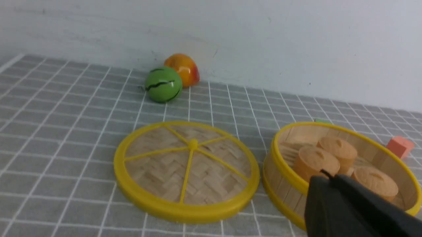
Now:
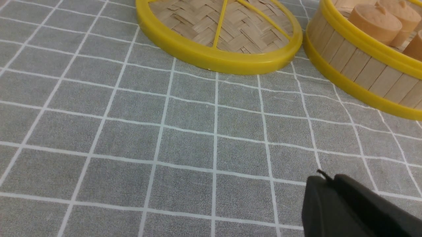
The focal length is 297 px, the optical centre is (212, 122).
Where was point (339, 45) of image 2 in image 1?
[288, 189]
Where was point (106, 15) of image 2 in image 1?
[87, 176]
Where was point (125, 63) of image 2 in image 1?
[102, 227]
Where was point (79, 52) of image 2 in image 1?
[61, 221]
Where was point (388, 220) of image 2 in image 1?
on the gripper
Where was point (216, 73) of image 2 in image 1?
[183, 224]
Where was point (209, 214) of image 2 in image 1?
out of view
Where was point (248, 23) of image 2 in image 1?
[210, 173]
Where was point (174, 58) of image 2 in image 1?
[145, 213]
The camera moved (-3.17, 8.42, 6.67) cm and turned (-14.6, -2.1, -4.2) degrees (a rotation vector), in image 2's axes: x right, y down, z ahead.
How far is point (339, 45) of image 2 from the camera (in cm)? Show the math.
Same point in image 1: (288, 189)
Lens distortion: small
With the camera's turn undone = (288, 189) rotated by (14.6, 2.1, 4.2) degrees = (295, 118)
Shift in y = 118 - 45 = 73 px
Pixels from centre = 118 - 122 = -4 px
Depth = (focal length · move down - pixels from centre · move ahead) / shift = (297 · 8.42 - (-4) · 6.67) / 73 = (2500.74 - (-26.68)) / 73 = 2527.42 / 73 = 34.6 cm
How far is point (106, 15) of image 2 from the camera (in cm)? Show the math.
Same point in image 1: (87, 176)
Lens distortion: small
With the camera's turn undone = (87, 176) rotated by (14.6, 2.1, 4.2) degrees = (100, 91)
Shift in y = 91 - 15 = 76 px
Pixels from centre = 91 - 122 = -31 px
Depth = (focal length · move down - pixels from centre · move ahead) / shift = (297 · 8.42 - (-31) · 6.67) / 76 = (2500.74 - (-206.77)) / 76 = 2707.51 / 76 = 35.6 cm
